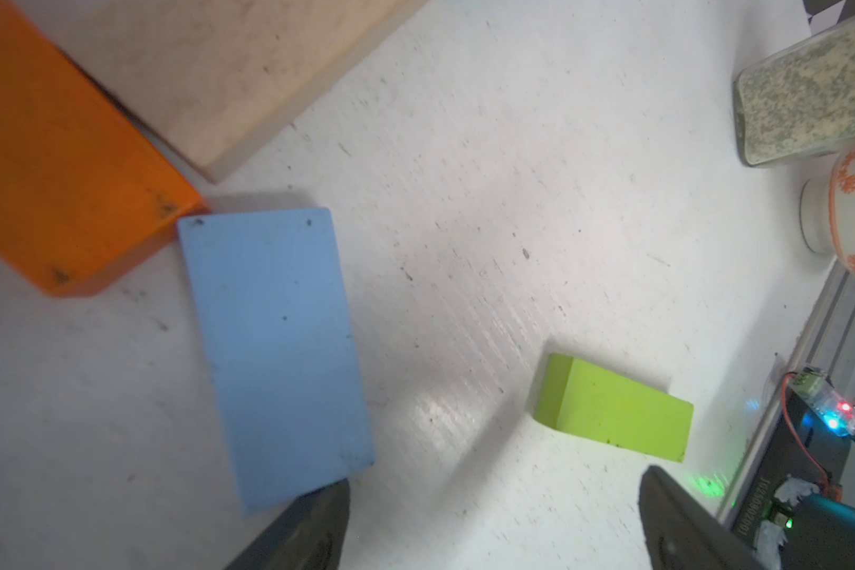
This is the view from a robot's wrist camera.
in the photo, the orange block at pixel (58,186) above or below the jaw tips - above
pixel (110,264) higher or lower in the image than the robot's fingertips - higher
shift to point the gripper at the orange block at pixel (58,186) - left: 0.071m; up: 0.073m
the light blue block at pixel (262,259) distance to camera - 0.076m
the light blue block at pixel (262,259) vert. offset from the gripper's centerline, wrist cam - up: 0.056m
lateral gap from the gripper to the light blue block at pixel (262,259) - left: 0.046m
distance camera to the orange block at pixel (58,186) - 0.060m
